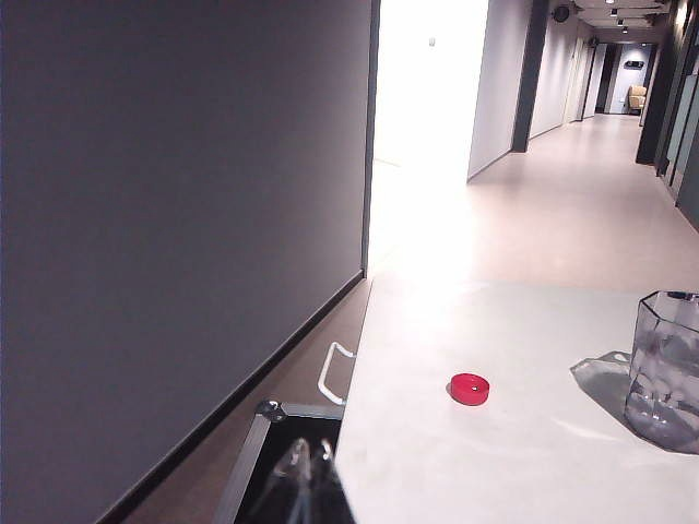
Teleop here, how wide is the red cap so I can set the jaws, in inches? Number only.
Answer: 1.4
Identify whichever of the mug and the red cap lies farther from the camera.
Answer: red cap
